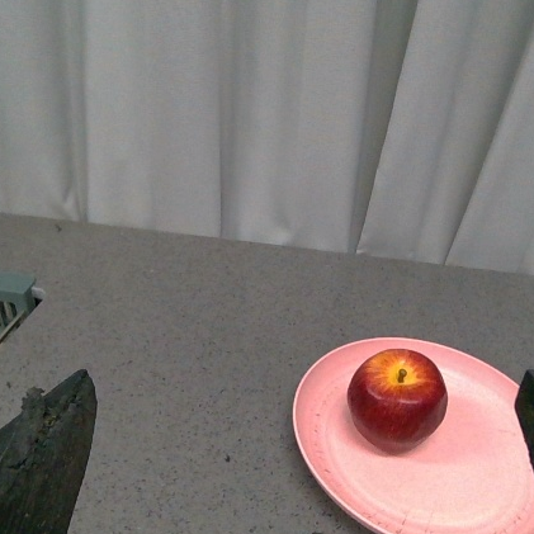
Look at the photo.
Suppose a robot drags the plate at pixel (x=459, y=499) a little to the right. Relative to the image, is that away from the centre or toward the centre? away from the centre
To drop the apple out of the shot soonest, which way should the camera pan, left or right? left
